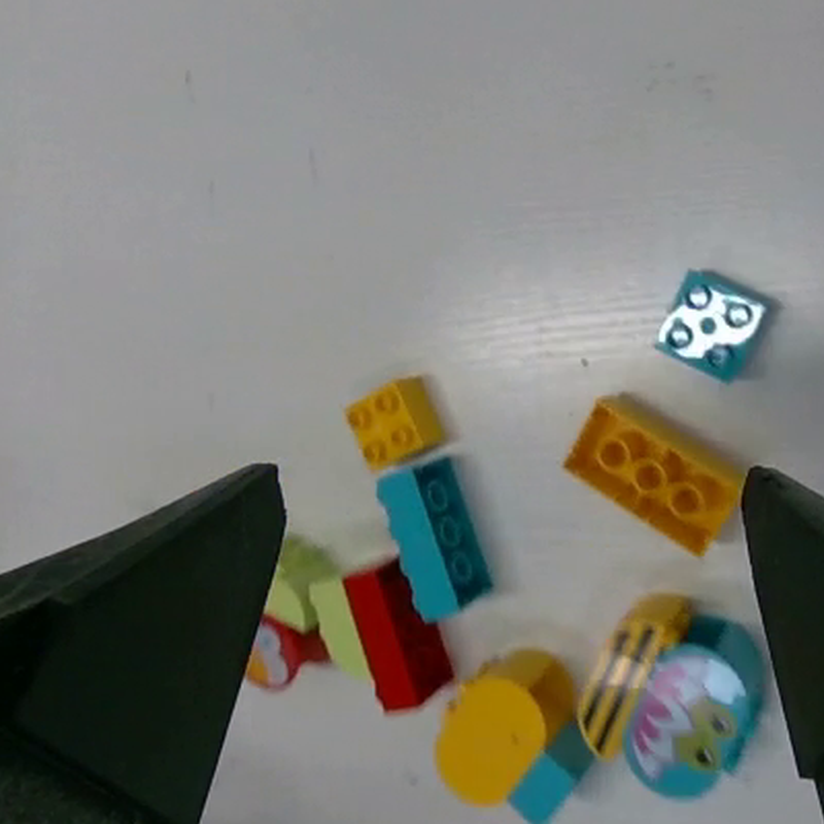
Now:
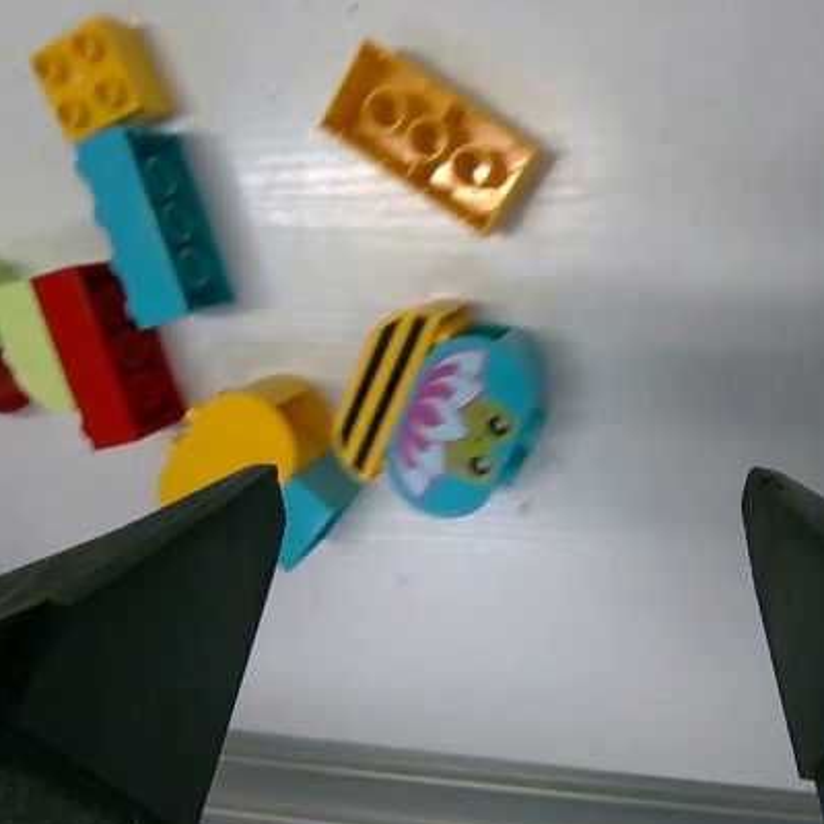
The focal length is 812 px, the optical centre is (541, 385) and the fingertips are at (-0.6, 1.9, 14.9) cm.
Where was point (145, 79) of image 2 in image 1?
[425, 418]
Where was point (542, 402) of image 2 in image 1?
[760, 689]
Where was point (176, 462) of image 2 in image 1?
[448, 731]
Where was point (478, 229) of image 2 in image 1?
[694, 550]
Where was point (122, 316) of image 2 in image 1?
[408, 606]
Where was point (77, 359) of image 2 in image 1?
[373, 638]
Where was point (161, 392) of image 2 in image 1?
[436, 662]
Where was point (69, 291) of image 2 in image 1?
[368, 587]
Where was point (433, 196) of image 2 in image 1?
[655, 522]
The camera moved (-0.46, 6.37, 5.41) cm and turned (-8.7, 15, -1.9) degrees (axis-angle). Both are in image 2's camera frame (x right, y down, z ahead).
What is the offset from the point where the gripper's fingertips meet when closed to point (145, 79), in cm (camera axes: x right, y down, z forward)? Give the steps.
In image 1: (425, 418)
Lens distortion: small
Corrected for the turn = (425, 418) rotated by (8.7, -15, 1.9) degrees = (193, 283)
Disparity in y = 283 − 79 = 204 px
Pixels from centre = 283 − 385 = -102 px
Depth = (focal length × move down − pixels from centre × move ahead) / disparity = (812 × 6.37 − (-102) × 5.41) / 204 = (5172.44 − (-551.82)) / 204 = 5724.26 / 204 = 28.1 cm
Right of the camera ≈ -13.8 cm
Down from the camera ≈ -10.7 cm
From the fingertips = (right, down, depth) − fingertips = (-13.8, -10.7, 28.1) − (-0.6, 1.9, 14.9) = (-13.2, -12.6, 13.2) cm
Is that point where the fingertips would close? no
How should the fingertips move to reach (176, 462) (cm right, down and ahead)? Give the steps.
In image 1: (448, 731)
Lens distortion: small
Corrected for the turn = (448, 731) rotated by (8.7, -15, 1.9) degrees = (222, 604)
Disparity in y = 604 − 462 = 142 px
Pixels from centre = 604 − 385 = 219 px
Depth = (focal length × move down − pixels from centre × move ahead) / disparity = (812 × 6.37 − 219 × 5.41) / 142 = (5172.44 − 1184.79) / 142 = 3987.65 / 142 = 28.1 cm
Right of the camera ≈ -12.8 cm
Down from the camera ≈ 2.7 cm
From the fingertips = (right, down, depth) − fingertips = (-12.8, 2.7, 28.1) − (-0.6, 1.9, 14.9) = (-12.2, 0.8, 13.2) cm
Is that point where the fingertips would close? no
